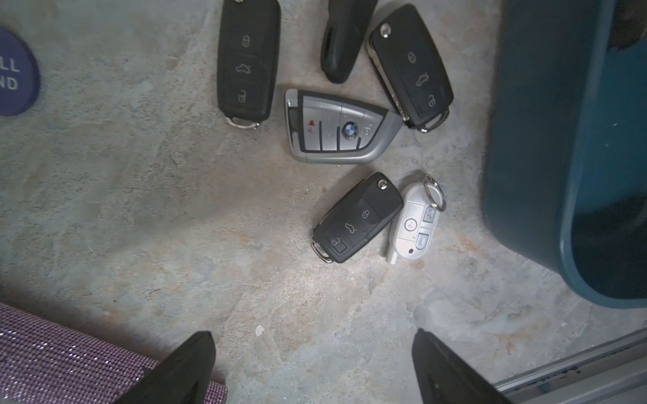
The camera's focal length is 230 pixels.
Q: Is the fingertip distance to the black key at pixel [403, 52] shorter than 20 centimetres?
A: yes
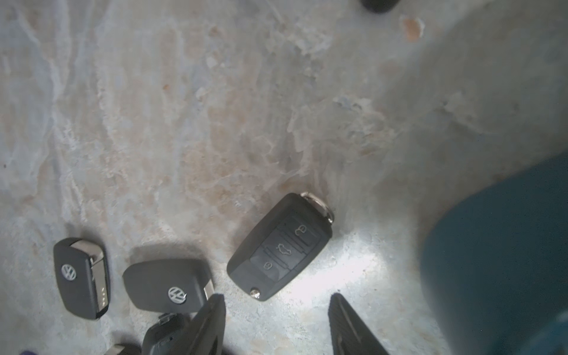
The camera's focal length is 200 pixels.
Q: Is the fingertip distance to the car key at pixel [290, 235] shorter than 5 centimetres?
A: yes
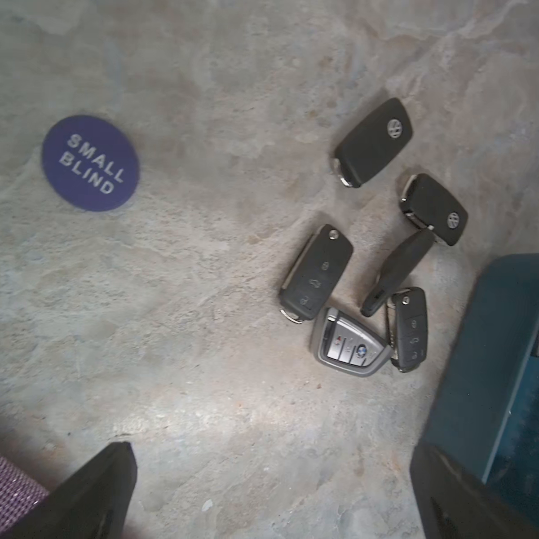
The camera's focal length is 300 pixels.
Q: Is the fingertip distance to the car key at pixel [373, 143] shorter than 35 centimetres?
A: yes
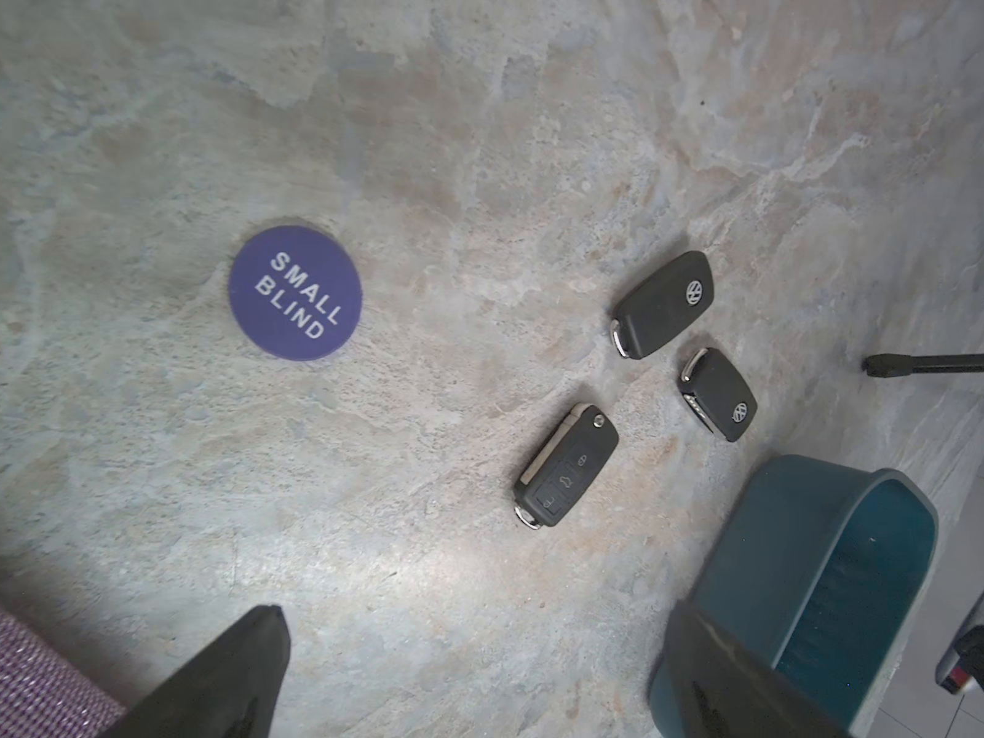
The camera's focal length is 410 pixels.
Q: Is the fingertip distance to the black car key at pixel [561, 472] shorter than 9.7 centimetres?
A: no
